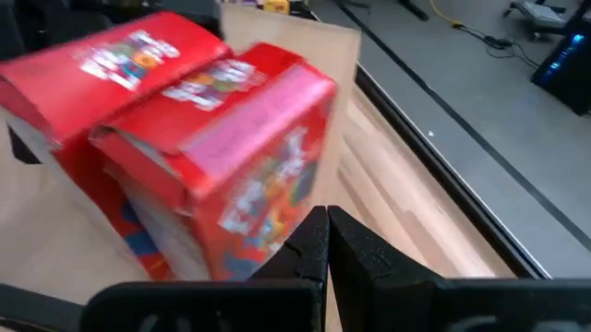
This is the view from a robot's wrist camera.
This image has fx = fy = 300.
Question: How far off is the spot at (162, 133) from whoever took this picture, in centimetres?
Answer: Close to 8.0 cm.

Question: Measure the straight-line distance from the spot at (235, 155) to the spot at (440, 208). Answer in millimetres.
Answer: 405 mm

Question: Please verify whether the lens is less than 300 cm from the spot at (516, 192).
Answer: Yes

